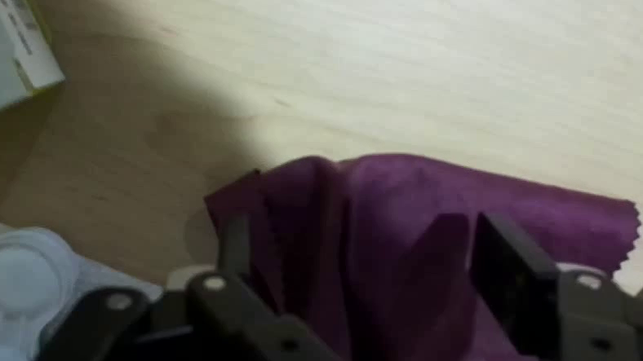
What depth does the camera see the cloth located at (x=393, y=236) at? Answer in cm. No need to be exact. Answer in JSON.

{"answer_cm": 19}

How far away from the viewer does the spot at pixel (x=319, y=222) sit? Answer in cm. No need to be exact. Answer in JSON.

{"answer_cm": 19}

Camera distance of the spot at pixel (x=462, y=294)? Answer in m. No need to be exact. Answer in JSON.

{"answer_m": 0.19}

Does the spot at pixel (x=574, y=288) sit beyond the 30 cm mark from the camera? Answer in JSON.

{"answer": false}

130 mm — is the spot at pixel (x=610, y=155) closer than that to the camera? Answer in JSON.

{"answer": false}

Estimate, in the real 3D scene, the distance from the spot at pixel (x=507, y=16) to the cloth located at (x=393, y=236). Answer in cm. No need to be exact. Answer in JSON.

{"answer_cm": 8}

